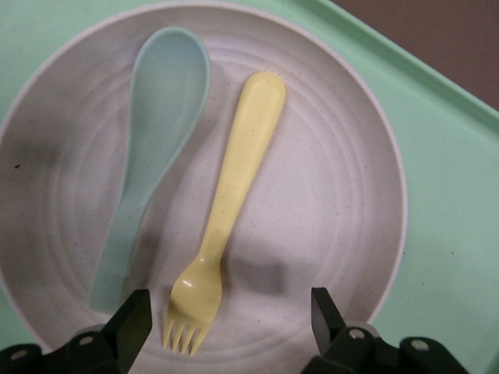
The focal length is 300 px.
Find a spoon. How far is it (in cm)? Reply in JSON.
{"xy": [149, 149], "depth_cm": 15.0}
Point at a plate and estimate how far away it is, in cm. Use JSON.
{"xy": [327, 202], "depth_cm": 16.9}
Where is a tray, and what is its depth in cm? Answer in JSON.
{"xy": [444, 188], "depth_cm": 17.5}
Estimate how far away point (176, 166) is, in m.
0.161
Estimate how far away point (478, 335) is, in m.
0.184
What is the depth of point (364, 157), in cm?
16.7
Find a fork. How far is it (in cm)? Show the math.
Location: (228, 199)
Edges: (178, 350), (270, 73)
Size in pixels = √((270 - 178)² + (350 - 73)²) = 292 px
Real size ≈ 15.7 cm
Distance from the camera = focal length × real size / size in pixels = 300 × 15.7 / 292 = 16.1 cm
